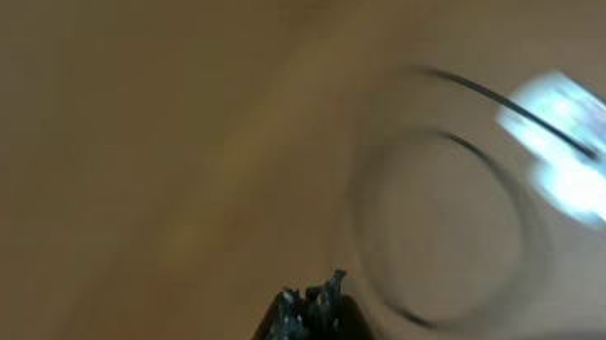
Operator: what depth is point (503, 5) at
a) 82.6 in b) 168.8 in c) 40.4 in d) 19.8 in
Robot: d
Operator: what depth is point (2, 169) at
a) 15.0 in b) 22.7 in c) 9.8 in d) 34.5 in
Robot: b
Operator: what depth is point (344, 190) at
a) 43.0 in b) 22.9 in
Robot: b
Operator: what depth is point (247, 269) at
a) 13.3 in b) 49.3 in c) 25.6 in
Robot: c
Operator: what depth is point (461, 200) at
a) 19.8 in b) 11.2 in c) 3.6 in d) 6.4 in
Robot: a
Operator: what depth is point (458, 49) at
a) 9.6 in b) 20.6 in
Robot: b
